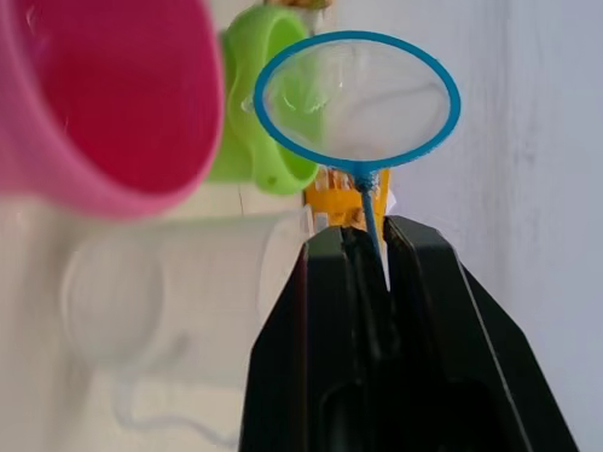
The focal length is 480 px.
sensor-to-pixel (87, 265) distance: 254mm
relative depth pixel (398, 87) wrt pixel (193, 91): -31mm
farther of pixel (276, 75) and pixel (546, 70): pixel (546, 70)
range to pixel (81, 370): 254mm
